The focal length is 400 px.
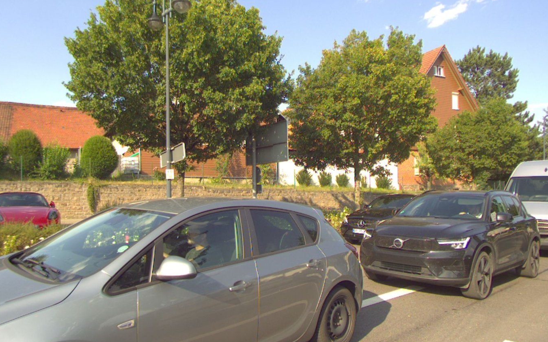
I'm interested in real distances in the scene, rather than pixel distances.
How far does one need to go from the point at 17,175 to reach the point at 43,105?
23760mm

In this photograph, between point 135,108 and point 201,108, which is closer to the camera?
point 135,108

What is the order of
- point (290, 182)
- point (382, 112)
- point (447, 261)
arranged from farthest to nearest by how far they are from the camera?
point (290, 182) > point (382, 112) > point (447, 261)

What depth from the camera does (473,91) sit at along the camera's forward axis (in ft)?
132

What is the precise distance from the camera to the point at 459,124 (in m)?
25.2

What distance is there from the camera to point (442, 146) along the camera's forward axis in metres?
26.2

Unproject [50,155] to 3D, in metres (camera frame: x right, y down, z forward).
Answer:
(-11.93, -0.83, 20.36)

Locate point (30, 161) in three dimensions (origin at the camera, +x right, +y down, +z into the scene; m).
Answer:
(-12.77, -0.52, 19.80)

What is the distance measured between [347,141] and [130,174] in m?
13.3

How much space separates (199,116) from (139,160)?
1407 centimetres

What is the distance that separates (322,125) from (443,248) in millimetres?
12607

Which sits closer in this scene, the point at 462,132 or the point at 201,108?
the point at 201,108

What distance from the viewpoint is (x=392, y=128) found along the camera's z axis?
734 inches

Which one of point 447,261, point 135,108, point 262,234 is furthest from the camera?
point 135,108

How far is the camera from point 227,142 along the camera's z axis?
43.0 feet

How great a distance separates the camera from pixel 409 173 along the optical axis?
36.5m

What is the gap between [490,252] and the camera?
6.46m

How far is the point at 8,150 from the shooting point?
19932 mm

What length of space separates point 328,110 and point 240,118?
6156 mm

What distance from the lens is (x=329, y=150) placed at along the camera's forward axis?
60.1ft

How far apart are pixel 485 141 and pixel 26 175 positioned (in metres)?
25.2

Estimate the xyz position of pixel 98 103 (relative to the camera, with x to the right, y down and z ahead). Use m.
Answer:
(-6.04, -2.27, 13.38)
